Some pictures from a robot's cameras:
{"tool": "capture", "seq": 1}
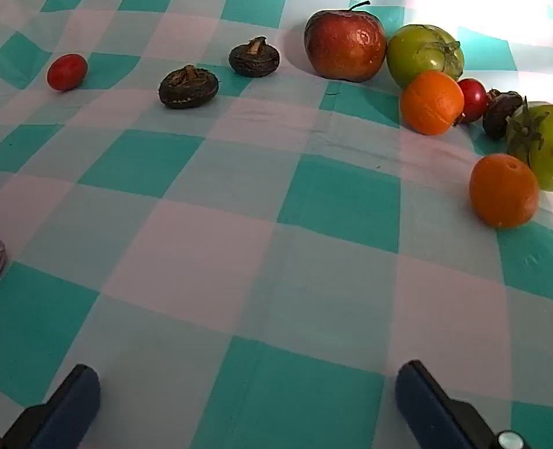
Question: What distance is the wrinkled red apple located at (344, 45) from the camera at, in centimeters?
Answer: Roughly 22.7 cm from the viewpoint.

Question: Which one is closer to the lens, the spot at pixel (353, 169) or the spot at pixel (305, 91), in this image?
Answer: It looks like the spot at pixel (353, 169) is nearer.

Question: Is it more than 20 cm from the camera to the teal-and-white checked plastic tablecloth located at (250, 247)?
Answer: No

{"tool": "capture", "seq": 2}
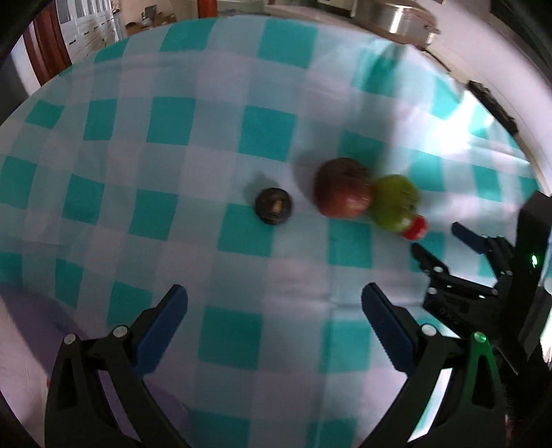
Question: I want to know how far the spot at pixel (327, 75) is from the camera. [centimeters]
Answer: Close to 17.6 cm.

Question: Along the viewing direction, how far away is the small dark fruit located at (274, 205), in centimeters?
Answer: It's about 20.3 cm away.

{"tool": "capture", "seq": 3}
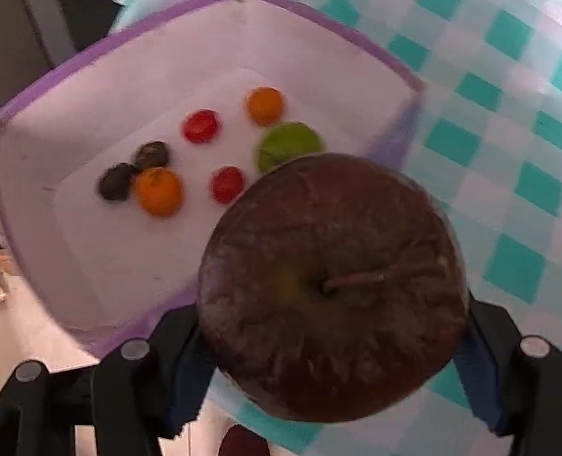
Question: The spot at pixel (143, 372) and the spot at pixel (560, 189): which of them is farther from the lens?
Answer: That's the spot at pixel (560, 189).

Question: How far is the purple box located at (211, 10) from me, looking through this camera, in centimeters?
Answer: That's 36.4 cm.

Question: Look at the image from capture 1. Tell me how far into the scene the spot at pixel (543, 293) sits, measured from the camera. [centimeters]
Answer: It's about 13.7 cm away.

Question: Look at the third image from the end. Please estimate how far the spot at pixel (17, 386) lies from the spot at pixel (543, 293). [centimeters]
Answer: Just about 22.8 cm.

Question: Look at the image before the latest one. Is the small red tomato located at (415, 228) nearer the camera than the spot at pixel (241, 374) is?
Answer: No

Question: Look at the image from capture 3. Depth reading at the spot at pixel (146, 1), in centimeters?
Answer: About 35.1 cm.

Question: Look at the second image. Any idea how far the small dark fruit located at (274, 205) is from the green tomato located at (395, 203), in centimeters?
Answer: Somewhere around 12.1 cm.

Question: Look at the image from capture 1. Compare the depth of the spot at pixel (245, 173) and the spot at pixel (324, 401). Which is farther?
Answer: The spot at pixel (245, 173) lies farther out.

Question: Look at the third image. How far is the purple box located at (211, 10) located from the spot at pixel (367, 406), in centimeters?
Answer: About 40.1 cm apart.

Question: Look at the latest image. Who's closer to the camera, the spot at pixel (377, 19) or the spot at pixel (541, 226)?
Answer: It's the spot at pixel (541, 226).

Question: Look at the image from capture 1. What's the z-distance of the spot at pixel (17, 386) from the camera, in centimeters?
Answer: Close to 9.3 cm.

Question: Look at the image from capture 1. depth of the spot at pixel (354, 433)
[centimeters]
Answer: 9.5 cm, roughly.

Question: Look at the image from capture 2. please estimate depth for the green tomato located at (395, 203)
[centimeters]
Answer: That's 18.5 cm.

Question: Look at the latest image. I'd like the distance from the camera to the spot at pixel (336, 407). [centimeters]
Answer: The depth is 7.9 cm.

